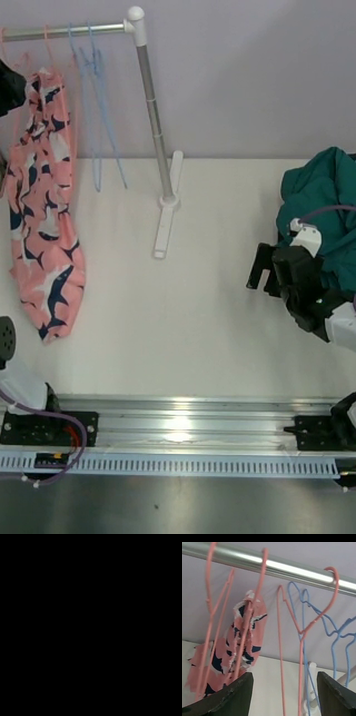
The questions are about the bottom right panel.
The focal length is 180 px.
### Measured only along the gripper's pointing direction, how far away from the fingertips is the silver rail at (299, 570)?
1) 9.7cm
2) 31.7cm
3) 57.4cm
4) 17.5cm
1

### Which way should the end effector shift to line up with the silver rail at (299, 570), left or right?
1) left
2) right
2

